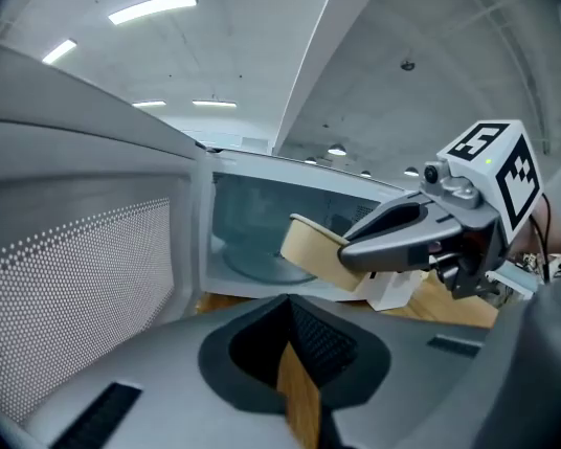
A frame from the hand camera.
<question>Between the container at column 316, row 251 and pixel column 349, row 137, which is further from where the shot was taken? Answer in a sentence.</question>
<answer>Between the container at column 316, row 251 and pixel column 349, row 137, the one that lies farther from the camera is pixel column 349, row 137.</answer>
<question>Need to know if pixel column 336, row 84 is further from the camera than pixel column 166, row 250. Return a boolean.</question>
<answer>true</answer>
<question>What distance is pixel column 155, row 161 from the camera at? Answer in a sentence.</question>
<answer>The z-distance from the camera to pixel column 155, row 161 is 9 cm.</answer>
<question>Identify whichever of pixel column 323, row 114 and pixel column 170, row 232 lies farther from the camera. Answer in a sentence.</question>
<answer>Comparing how far pixel column 323, row 114 and pixel column 170, row 232 are from the camera, the farther is pixel column 323, row 114.</answer>
<question>Need depth of pixel column 226, row 76 from the camera. Answer in a sentence.</question>
<answer>The camera is separated from pixel column 226, row 76 by 300 cm.</answer>
<question>how far between pixel column 349, row 137 and the container at column 316, row 251
Answer in a sentence.</question>
<answer>A string stretched from pixel column 349, row 137 to the container at column 316, row 251 would measure 616 cm.</answer>
<question>How far from pixel column 323, row 114 is pixel column 226, row 76? Answer in a sentence.</question>
<answer>The real-world distance between pixel column 226, row 76 and pixel column 323, row 114 is approximately 288 cm.</answer>
